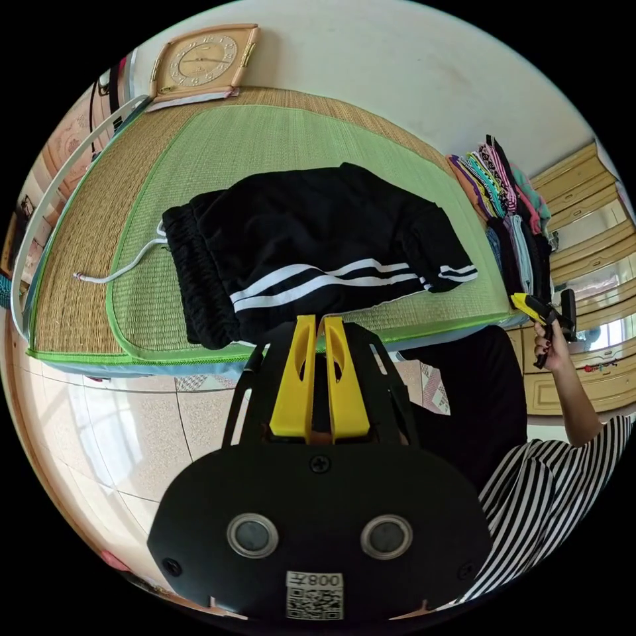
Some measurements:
At what distance from the camera does the surface at (380, 229) appear? Measure in cm. approximately 31.6 centimetres
Say how far the surface at (185, 217) is from the surface at (283, 212). Measure in cm. approximately 14.7 centimetres
Has the surface at (283, 212) got more than 58 centimetres of space between it and the camera? Write 1 for yes and 0 for no. 0
What distance separates the surface at (416, 172) from the camera? Measure in cm. approximately 48.8 centimetres
